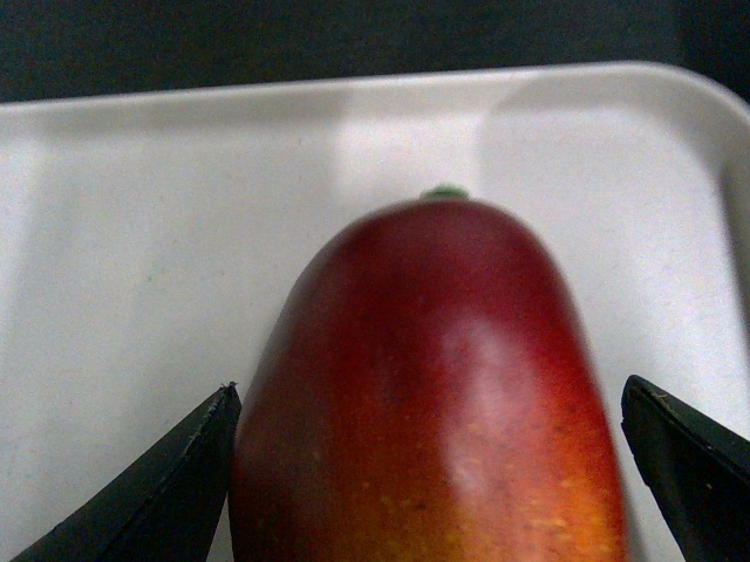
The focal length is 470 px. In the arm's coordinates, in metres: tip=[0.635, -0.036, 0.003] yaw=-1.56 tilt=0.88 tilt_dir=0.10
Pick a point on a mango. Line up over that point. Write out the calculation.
Mango: at (435, 388)
Going straight down, the gripper lands at: (428, 396)
Gap right in the image ≈ 0.002 m
Gap up in the image ≈ -0.003 m
Image right, in the arm's axes = (cos(yaw), sin(yaw)) = (cos(-1.56), sin(-1.56)) = (0.011, -1.000)
Image up, in the arm's axes = (-sin(yaw), cos(yaw)) = (1.000, 0.011)
Move = gap right × image right + gap up × image up = 0.002 × (0.011, -1.000) + (-0.003) × (1.000, 0.011) = (-0.003, -0.002) m
Goal = tip + move = (0.635, -0.036) + (-0.003, -0.002) = (0.632, -0.038) m
Length of the move = √((-0.003)² + (-0.002)²) = 0.004 m
Lined up before moving (within 0.02 m)? 0.004 < 0.02, so yes
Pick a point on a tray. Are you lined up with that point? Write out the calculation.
Tray: at (176, 212)
Going straight down, the gripper lands at: (428, 396)
Gap right in the image ≈ -0.067 m
Gap up in the image ≈ 0.054 m
Image right, in the arm's axes = (cos(yaw), sin(yaw)) = (cos(-1.56), sin(-1.56)) = (0.011, -1.000)
Image up, in the arm's axes = (-sin(yaw), cos(yaw)) = (1.000, 0.011)
Move = gap right × image right + gap up × image up = -0.067 × (0.011, -1.000) + 0.054 × (1.000, 0.011) = (0.053, 0.068) m
Goal = tip + move = (0.635, -0.036) + (0.053, 0.068) = (0.688, 0.032) m
Length of the move = √(0.053² + 0.068²) = 0.086 m
Lined up (within 0.02 m)? 0.086 ≥ 0.02, so no
